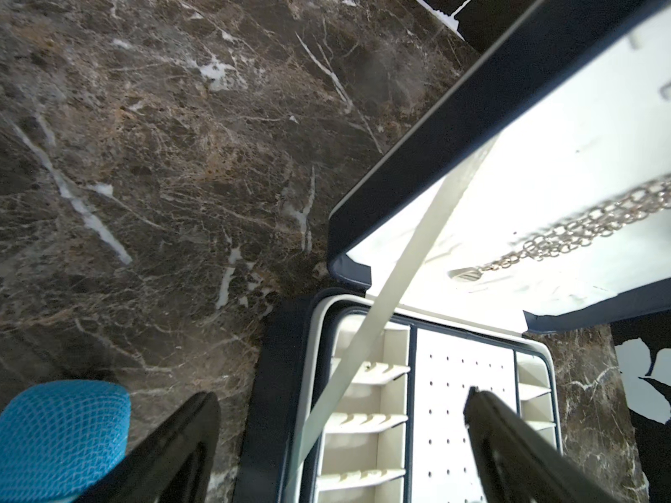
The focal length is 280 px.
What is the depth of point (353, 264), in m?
0.159
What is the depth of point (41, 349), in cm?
13.4
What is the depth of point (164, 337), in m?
0.161
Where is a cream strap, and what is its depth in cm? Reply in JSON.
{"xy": [404, 270], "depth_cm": 9.3}
